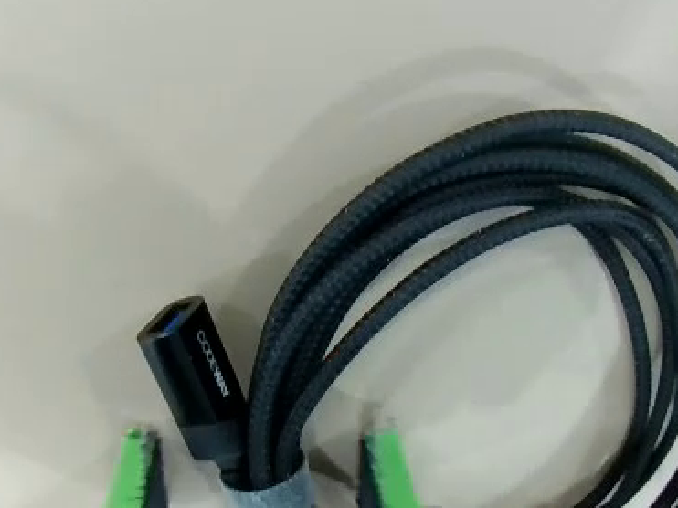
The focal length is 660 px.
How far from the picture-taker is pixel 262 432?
12.7 cm

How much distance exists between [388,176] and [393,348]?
4.4 cm

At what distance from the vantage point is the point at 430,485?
6.39 inches

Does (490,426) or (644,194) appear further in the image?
(490,426)

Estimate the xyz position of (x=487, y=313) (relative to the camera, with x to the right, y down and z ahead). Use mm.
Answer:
(34, 13, 150)

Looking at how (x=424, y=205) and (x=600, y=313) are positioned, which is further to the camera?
(x=600, y=313)

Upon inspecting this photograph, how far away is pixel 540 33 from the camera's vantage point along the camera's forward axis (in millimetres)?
132

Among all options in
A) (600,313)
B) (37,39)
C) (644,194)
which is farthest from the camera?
(600,313)

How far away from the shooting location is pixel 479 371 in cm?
15.4

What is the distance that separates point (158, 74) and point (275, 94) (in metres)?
0.023

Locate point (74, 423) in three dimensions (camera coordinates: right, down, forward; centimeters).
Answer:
(-6.0, 3.8, 13.7)

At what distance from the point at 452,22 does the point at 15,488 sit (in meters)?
0.145

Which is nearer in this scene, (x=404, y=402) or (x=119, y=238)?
(x=119, y=238)

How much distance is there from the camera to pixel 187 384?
12.1 centimetres

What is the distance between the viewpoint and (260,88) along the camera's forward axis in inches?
4.91

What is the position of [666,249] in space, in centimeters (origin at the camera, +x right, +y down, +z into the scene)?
(7.8, -0.2, 14.4)

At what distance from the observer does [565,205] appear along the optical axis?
0.132m

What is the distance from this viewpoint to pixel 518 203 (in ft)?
0.433

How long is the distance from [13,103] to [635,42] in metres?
0.134

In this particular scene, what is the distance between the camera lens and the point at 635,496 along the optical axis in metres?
0.181

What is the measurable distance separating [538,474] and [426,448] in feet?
0.120

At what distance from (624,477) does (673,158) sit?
0.093 meters

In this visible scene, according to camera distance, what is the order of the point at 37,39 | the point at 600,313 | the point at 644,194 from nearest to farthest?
the point at 37,39 < the point at 644,194 < the point at 600,313
